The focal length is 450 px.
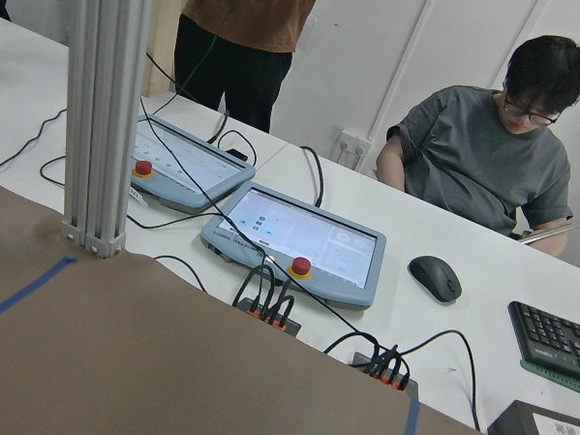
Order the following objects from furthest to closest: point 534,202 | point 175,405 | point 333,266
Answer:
point 534,202
point 333,266
point 175,405

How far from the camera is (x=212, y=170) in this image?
88.2 cm

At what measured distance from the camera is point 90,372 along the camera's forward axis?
15.62 inches

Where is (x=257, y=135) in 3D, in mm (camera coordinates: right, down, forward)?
(-84, -210, 1140)

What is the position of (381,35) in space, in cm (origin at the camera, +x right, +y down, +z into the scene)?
(42.5, -85.2, 208.2)

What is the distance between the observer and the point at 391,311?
2.408 feet

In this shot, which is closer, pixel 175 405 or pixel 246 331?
pixel 175 405

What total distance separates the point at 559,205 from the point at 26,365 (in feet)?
4.654

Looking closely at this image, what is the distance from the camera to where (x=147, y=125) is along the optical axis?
959 mm

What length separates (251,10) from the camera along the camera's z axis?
4.322 ft

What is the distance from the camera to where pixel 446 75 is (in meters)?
2.069

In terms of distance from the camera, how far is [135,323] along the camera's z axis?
45.2cm

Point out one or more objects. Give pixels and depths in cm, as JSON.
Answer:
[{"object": "aluminium post", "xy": [99, 115], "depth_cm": 41.8}]

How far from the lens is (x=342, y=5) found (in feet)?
6.804

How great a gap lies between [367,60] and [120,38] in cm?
195.0

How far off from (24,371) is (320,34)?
6.869 ft

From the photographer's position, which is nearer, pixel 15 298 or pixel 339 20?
pixel 15 298

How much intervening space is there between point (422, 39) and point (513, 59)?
89.7 cm
